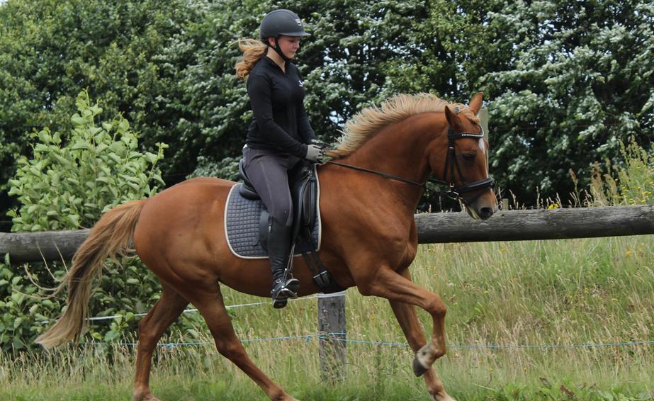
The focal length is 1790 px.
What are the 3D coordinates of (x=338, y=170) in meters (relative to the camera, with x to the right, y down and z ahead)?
(0.08, -0.22, 13.33)

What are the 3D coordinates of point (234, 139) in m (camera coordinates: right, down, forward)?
(-2.99, -1.97, 57.78)

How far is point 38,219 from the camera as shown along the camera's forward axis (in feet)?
54.4

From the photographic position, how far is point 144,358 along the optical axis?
14150mm

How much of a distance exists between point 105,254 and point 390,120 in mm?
2705

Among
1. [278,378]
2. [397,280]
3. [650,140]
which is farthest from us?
[650,140]

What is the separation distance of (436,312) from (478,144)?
4.02 ft

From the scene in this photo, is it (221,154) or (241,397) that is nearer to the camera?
(241,397)

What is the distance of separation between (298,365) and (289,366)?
0.08 metres

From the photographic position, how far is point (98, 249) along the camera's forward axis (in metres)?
14.4

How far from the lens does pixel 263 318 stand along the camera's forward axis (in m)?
19.5

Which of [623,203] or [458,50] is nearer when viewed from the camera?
[623,203]

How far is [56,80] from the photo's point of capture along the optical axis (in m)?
67.1

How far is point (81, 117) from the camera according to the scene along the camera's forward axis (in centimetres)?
1650

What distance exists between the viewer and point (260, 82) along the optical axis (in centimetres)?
1281

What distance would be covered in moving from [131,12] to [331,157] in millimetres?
56373

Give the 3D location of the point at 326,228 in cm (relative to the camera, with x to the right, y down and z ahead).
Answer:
(-1, 20, 1296)

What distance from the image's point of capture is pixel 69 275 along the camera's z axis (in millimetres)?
14463

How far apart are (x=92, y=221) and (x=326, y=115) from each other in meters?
36.6

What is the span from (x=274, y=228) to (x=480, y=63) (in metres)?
38.9

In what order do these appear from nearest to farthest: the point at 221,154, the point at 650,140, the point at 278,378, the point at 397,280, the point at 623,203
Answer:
the point at 397,280, the point at 278,378, the point at 623,203, the point at 650,140, the point at 221,154

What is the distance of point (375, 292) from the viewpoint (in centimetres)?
1261

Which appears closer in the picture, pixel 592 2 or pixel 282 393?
pixel 282 393
